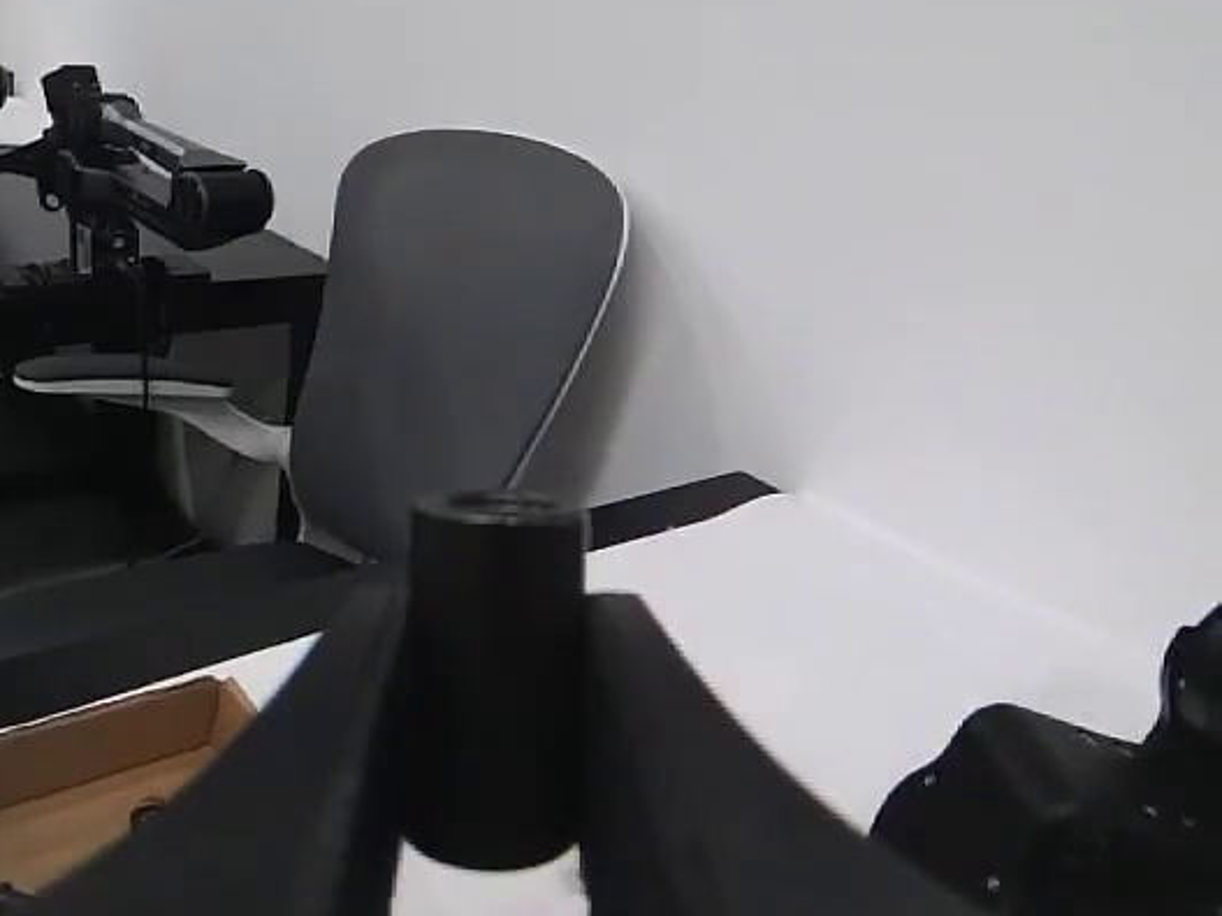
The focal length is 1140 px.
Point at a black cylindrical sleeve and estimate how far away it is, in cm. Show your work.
Pixel: (499, 706)
Endpoints: (484, 870), (500, 495)
Size in the image = √((500 − 484)² + (870 − 495)²) = 375 px
True size ≈ 3.3 cm
Depth = focal length × true size / size in the image = 1140 × 3.3 / 375 = 10.0 cm
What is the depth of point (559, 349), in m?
1.11
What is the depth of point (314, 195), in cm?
159.9
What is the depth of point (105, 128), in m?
1.37
